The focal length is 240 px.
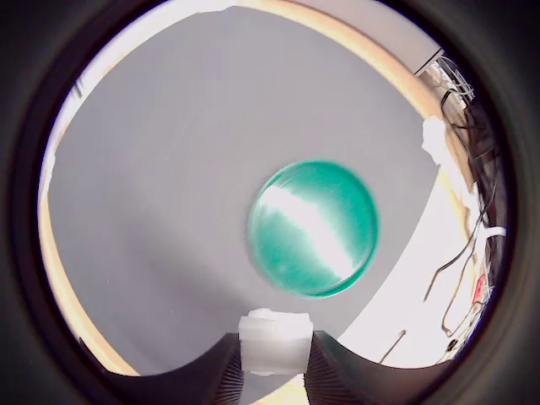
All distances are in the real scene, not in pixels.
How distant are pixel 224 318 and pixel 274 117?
0.455 feet

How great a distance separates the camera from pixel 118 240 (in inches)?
5.15

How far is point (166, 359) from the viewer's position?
0.120 meters

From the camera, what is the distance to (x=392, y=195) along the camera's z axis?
0.161m

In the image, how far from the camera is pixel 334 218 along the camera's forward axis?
5.88 inches

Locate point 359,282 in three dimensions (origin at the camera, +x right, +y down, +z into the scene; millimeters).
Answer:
(61, 51, 149)

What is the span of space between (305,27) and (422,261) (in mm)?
279

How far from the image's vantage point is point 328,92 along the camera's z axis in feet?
0.545

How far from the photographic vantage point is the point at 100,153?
5.35 inches

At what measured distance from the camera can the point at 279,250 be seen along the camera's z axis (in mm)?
143

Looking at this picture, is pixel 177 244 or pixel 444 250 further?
pixel 444 250

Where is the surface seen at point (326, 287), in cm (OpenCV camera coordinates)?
(3.4, 5.0, 14.3)

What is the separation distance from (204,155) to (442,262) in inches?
9.19

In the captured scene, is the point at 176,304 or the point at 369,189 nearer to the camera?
the point at 176,304

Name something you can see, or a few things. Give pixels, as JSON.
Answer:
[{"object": "terminal", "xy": [275, 342]}]

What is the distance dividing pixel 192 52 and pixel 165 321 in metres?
0.231

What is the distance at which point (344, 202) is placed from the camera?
0.497ft
